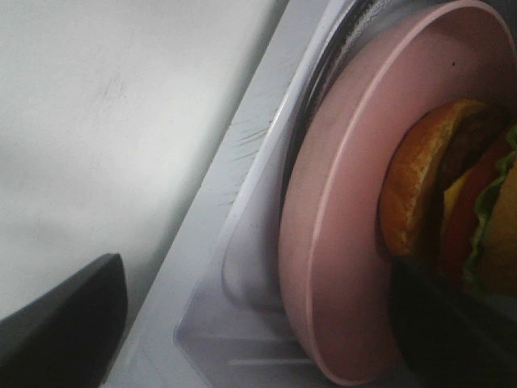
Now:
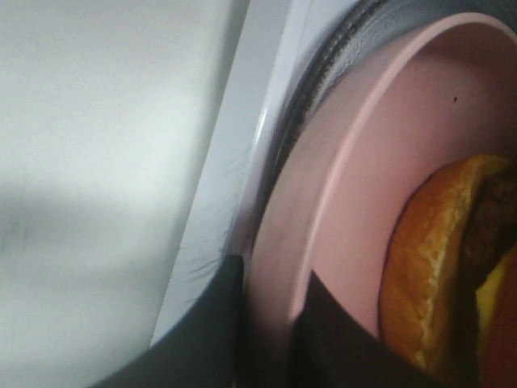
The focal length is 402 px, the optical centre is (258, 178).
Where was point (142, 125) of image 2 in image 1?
[215, 16]
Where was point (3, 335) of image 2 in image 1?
[92, 160]
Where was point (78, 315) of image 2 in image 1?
[145, 160]
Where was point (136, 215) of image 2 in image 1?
[198, 91]
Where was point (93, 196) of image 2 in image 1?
[171, 65]
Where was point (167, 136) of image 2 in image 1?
[231, 30]
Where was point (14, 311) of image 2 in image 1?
[103, 142]
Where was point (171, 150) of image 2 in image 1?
[232, 44]
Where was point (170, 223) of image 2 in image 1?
[220, 105]
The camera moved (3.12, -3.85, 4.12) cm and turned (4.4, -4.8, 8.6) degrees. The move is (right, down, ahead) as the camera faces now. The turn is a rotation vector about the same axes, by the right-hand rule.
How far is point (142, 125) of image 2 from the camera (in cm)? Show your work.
Same point in image 1: (215, 16)
Lens distortion: small
Without the rotation = (215, 16) rotated by (-4.4, 4.8, -8.6) degrees = (229, 57)
Shift in x = 229 - 142 = 87 px
Pixels from centre = 229 - 258 = -29 px
Depth = (focal length × move right - pixels from centre × move ahead) / shift = (402 × 3.12 - (-29) × 4.12) / 87 = (1254.24 - (-119.48)) / 87 = 1373.72 / 87 = 15.8 cm
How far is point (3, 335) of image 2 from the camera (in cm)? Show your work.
Same point in image 1: (92, 160)
Lens distortion: small
Without the rotation = (92, 160) rotated by (-4.4, 4.8, -8.6) degrees = (131, 213)
Shift in x = 131 - 3 = 128 px
Pixels from centre = 131 - 258 = -127 px
Depth = (focal length × move right - pixels from centre × move ahead) / shift = (402 × 3.12 - (-127) × 4.12) / 128 = (1254.24 - (-523.24)) / 128 = 1777.48 / 128 = 13.9 cm
